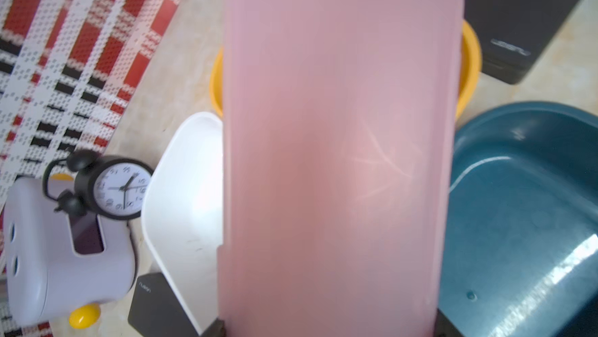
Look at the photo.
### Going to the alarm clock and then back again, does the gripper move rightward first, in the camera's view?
No.

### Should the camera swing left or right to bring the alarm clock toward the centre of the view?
Left.

